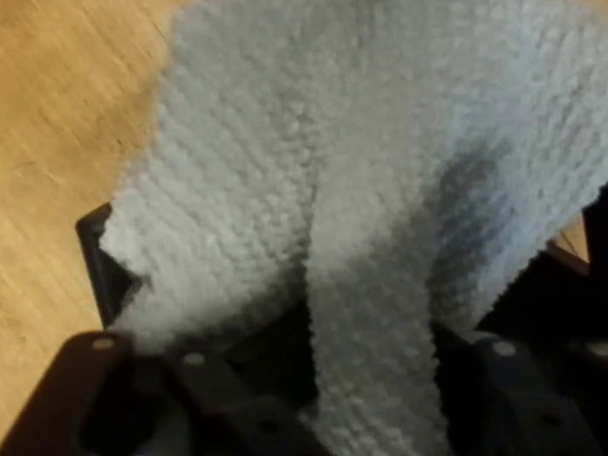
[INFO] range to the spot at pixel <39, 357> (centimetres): 30.8
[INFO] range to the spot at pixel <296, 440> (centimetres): 9.2
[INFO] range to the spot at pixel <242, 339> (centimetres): 13.9
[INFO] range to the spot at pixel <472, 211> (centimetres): 14.4
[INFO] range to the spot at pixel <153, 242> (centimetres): 13.9
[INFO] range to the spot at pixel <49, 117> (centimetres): 28.5
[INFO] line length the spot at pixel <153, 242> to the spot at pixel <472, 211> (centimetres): 7.0
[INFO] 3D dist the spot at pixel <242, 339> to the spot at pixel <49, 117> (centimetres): 19.5
